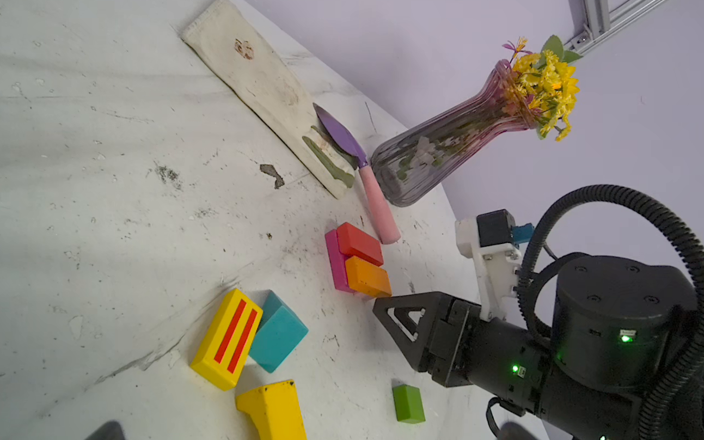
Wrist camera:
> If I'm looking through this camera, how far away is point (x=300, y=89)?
about 49.1 cm
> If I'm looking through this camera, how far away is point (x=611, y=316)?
about 22.2 cm
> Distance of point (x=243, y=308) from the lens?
about 25.0 cm
